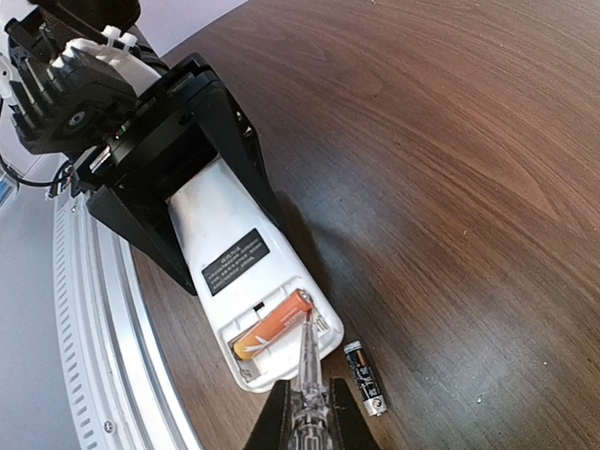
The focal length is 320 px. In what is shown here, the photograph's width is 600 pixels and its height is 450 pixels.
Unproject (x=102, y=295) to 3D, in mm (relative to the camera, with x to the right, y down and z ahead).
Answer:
(-188, 68, 250)

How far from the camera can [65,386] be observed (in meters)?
0.213

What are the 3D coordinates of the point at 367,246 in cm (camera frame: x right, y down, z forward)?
(3.9, 1.4, 19.6)

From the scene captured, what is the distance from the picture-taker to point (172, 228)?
0.599 feet

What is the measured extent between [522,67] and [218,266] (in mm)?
309

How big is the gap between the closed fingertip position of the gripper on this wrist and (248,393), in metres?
0.101

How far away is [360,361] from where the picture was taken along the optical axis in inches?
6.11

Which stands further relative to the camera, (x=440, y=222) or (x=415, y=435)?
(x=440, y=222)

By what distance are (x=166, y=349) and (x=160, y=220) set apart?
0.098 m

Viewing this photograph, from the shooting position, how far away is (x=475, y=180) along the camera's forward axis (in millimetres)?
192

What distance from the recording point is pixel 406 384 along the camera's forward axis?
149 millimetres

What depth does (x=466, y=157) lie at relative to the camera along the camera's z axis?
202 mm

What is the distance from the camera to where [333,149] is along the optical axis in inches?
9.59

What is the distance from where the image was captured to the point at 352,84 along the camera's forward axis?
27.6 centimetres

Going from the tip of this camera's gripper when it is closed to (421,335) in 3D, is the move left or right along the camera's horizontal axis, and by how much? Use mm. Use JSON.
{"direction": "right", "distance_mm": 62}

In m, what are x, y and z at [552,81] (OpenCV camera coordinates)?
(0.226, -0.129, 0.208)

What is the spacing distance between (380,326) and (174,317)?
0.480ft

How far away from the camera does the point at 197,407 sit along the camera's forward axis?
176 millimetres

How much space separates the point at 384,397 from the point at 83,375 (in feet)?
0.824

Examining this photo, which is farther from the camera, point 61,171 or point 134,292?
point 61,171

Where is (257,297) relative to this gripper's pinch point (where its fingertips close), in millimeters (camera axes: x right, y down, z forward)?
(-23, -21, 46)

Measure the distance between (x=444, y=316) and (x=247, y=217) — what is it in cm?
12.0

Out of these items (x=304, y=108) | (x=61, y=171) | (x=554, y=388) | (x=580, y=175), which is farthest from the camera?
(x=61, y=171)

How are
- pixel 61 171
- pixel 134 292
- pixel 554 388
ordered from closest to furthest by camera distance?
1. pixel 554 388
2. pixel 134 292
3. pixel 61 171

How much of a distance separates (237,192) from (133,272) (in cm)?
15.5

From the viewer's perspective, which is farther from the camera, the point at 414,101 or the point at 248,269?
the point at 414,101

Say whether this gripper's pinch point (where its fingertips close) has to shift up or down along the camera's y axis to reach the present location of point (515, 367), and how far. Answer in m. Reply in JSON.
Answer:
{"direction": "down", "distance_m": 0.023}
